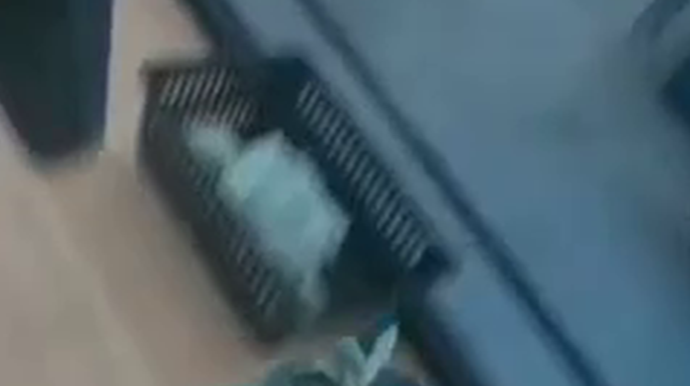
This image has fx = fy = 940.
Edge to edge, how wide is the small black tray at (259, 100) (cm)?

15.6

What distance is the small black tray at (259, 100) from the camera at (cm)?

52.4

